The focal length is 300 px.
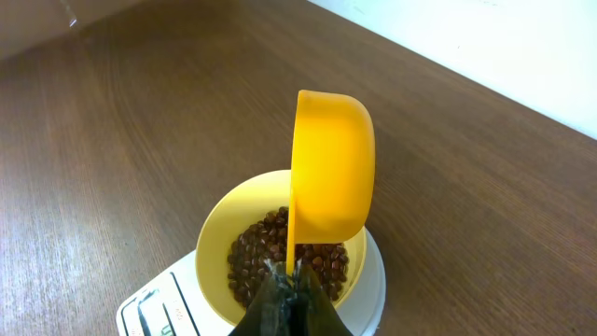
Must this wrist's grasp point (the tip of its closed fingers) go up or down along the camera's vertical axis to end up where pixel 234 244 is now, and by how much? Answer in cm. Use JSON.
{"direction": "down", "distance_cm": 2.7}

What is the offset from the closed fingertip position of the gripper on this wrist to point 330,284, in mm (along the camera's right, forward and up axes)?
(26, 126, -51)

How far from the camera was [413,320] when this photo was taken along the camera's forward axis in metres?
0.242

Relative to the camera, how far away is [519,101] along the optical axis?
14.22 inches

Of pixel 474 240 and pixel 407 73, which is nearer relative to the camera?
pixel 474 240

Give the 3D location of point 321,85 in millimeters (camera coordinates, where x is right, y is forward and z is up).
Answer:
(37, 443, 120)

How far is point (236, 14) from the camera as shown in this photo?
2.072 feet

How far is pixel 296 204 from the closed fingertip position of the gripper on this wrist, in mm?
23

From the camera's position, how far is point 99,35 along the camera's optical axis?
67.6cm

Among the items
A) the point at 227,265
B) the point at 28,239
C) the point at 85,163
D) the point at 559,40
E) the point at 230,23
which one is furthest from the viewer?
the point at 230,23

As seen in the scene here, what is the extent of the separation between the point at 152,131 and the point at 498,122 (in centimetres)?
45.3

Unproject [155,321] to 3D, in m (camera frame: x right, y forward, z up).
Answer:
(-0.119, 0.254, -0.130)

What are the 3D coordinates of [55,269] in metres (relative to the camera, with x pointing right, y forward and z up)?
(-0.258, 0.322, -0.110)

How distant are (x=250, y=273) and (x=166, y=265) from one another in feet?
0.419

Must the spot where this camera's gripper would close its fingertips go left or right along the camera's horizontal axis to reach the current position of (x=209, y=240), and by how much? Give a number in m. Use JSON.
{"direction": "left", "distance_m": 0.064}

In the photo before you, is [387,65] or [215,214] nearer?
[215,214]

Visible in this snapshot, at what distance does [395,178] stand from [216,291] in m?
0.213

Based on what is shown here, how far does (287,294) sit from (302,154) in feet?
0.145

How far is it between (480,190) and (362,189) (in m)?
0.257

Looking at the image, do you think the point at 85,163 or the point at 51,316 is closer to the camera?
the point at 51,316

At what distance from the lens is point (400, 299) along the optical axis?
253mm

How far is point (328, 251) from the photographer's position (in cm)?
23.7

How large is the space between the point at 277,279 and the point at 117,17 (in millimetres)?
868

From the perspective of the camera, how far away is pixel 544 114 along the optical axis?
1.132 ft

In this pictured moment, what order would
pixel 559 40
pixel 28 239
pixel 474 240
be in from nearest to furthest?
pixel 474 240 < pixel 559 40 < pixel 28 239

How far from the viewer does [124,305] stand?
0.884 ft

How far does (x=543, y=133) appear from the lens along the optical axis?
0.331 m
